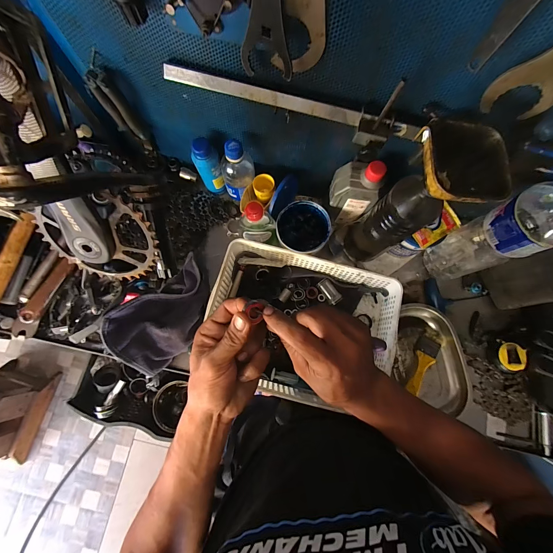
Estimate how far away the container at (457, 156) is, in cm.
32.1
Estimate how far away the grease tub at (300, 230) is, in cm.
54.8
